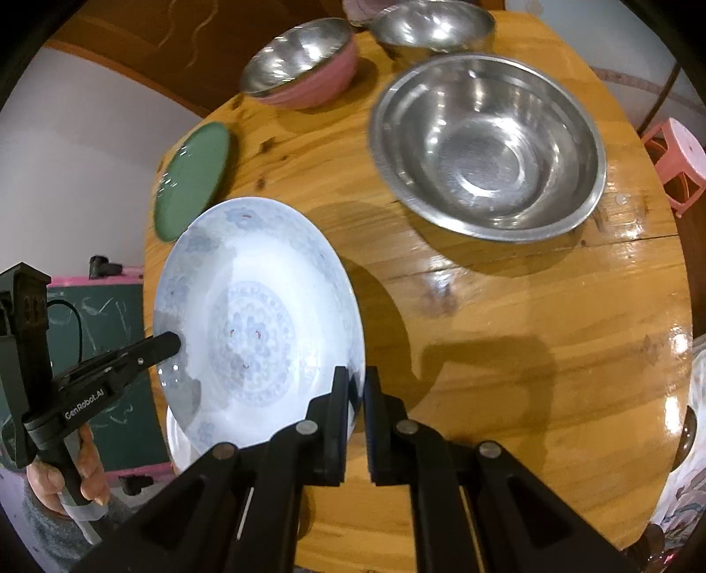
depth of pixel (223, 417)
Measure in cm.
16.9 cm
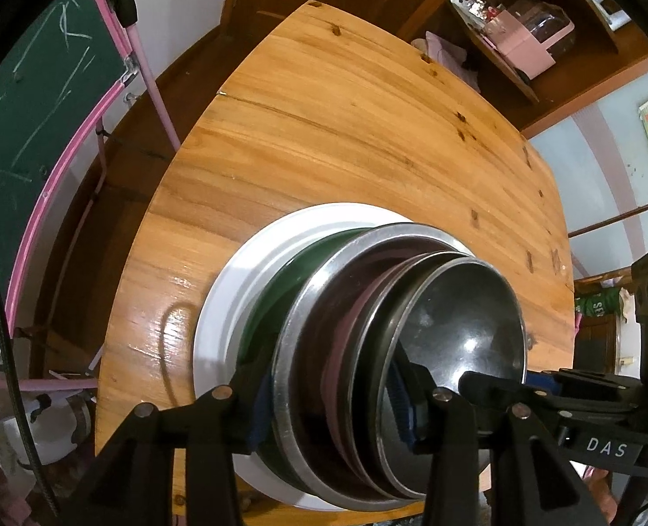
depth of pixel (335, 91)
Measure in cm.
24.2 cm
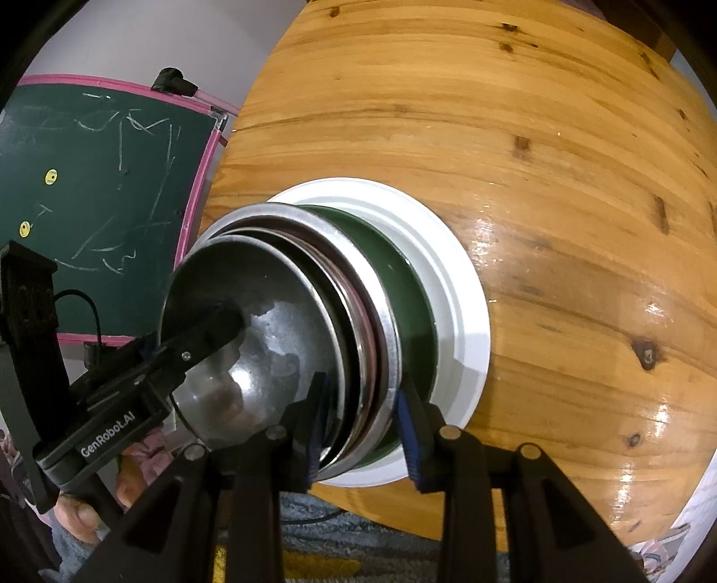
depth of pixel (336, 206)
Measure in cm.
17.5 cm
